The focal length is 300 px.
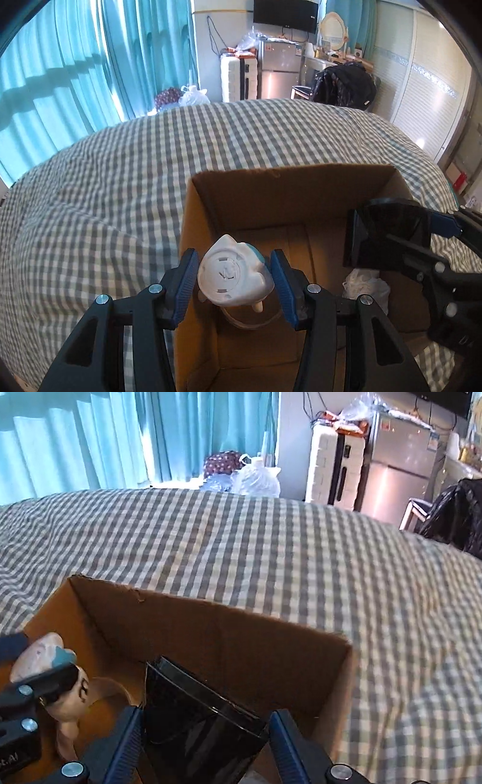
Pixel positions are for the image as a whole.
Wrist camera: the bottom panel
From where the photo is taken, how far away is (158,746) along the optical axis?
0.338ft

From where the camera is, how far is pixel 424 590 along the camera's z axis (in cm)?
35.2

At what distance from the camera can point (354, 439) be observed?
134.8 cm

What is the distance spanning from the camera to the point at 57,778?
0.05 metres

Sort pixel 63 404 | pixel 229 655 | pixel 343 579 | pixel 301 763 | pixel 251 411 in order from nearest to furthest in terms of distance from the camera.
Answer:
pixel 301 763 < pixel 229 655 < pixel 343 579 < pixel 63 404 < pixel 251 411

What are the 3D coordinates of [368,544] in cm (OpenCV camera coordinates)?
(18.6, -6.9, 40.2)

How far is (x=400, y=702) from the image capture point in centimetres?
23.6

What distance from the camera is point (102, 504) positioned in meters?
0.46

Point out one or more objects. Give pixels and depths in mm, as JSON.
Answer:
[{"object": "open cardboard box", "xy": [232, 646], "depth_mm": 191}, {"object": "grey-and-white checked bedcover", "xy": [423, 660], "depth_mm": 273}, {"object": "dark translucent plastic container", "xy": [198, 747], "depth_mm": 98}]

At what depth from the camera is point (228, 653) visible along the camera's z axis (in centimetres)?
19.7

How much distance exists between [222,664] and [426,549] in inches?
16.17

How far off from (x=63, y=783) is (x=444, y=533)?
1254 millimetres

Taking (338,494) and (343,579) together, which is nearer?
(343,579)

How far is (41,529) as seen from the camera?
434 mm

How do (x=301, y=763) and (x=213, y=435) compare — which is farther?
(x=213, y=435)

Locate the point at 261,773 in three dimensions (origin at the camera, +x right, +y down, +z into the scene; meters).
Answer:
(0.019, 0.136, 0.188)

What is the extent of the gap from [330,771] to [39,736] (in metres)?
0.11

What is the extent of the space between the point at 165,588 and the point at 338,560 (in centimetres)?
21.7
